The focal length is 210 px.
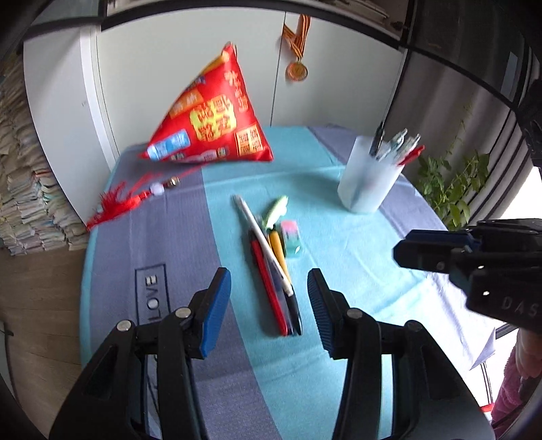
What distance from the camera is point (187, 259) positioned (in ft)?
0.696

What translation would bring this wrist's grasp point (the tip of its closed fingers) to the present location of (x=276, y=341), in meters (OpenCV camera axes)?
(0.005, 0.076, 0.038)

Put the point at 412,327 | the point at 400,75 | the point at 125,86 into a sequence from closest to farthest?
1. the point at 412,327
2. the point at 125,86
3. the point at 400,75

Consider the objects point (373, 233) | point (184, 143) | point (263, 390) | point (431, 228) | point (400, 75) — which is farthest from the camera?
point (400, 75)

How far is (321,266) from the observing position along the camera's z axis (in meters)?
0.228

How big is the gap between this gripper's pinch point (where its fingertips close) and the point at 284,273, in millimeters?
84

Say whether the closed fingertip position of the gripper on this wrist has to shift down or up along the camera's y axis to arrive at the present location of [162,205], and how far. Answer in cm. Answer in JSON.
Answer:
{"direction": "up", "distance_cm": 5.5}

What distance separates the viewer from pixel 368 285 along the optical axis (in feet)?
0.709

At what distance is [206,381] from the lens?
0.438 ft

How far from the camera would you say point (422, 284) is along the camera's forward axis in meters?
0.218

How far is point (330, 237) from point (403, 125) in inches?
32.50

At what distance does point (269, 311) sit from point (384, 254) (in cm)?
16.9

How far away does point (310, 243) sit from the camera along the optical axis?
247 millimetres

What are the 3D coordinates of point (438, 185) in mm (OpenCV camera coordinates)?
(513, -109, 482)

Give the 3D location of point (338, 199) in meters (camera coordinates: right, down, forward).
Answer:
(0.102, -0.033, 0.306)

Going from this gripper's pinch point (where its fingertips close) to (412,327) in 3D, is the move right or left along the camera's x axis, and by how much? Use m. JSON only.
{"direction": "right", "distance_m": 0.058}

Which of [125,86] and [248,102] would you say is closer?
[248,102]

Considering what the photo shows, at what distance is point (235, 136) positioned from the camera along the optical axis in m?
0.280

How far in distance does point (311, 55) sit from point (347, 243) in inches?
22.95

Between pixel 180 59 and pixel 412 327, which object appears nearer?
pixel 412 327

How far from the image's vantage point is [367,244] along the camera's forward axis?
0.840ft

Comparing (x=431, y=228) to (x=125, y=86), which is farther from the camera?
(x=125, y=86)

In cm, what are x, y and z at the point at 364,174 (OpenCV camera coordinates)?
(11.9, -6.0, 24.5)

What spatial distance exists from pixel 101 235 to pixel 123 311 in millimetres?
116

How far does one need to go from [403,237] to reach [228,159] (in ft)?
0.994

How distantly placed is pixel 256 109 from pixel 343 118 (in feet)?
1.161

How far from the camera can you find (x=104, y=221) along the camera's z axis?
22.2 cm
